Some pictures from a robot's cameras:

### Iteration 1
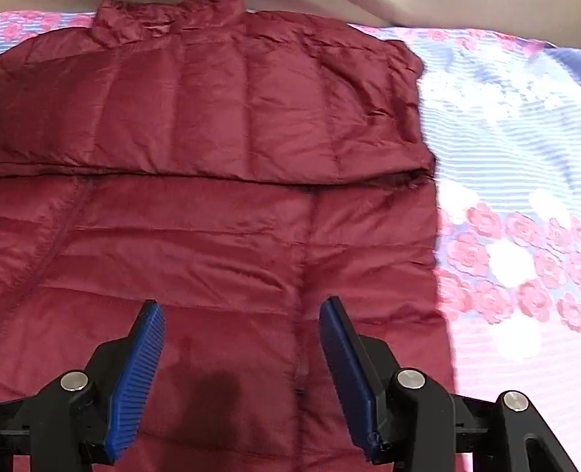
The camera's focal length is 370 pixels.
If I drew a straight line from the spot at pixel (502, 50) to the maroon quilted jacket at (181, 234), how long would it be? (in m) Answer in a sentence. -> It's about 0.425 metres.
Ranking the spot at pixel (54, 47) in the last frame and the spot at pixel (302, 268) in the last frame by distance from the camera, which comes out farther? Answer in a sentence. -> It would be the spot at pixel (54, 47) in the last frame.

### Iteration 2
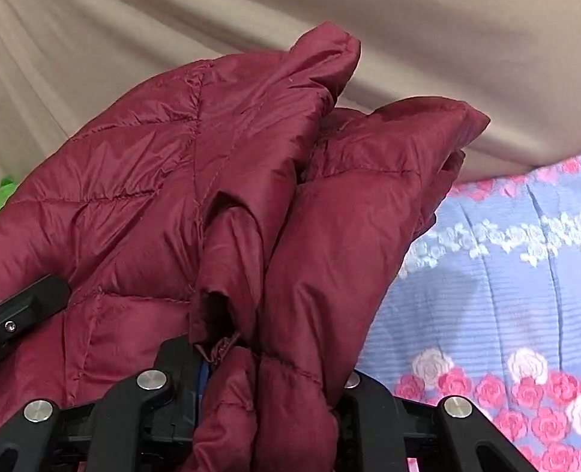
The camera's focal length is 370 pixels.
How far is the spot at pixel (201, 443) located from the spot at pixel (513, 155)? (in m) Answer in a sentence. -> It's about 0.478 metres.
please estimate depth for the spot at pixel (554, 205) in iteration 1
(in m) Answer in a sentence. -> The camera is 0.245 metres from the spot at pixel (554, 205) in iteration 1.
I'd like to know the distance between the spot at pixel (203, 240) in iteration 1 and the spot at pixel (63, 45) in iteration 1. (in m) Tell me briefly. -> ~0.331 metres
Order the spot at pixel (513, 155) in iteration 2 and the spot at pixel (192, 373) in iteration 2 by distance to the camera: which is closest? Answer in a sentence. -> The closer one is the spot at pixel (192, 373) in iteration 2.
